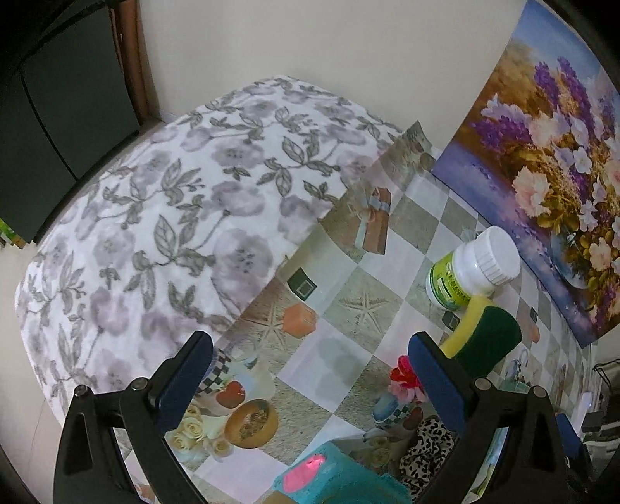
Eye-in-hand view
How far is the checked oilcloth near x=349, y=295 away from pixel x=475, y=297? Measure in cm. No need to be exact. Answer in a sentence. They're about 12 centimetres apart.
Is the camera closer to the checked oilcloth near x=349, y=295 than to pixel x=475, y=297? No.
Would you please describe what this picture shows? A black two-fingered gripper reaches over a table with a patterned checked cover, where a white-capped bottle, a sponge and a turquoise object sit near a floral painting and a flower-print fabric.
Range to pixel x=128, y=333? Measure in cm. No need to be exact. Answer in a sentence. Pixel x=128, y=333 sits about 18 centimetres away.
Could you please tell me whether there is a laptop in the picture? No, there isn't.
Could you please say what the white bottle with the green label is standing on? The checked table covering.
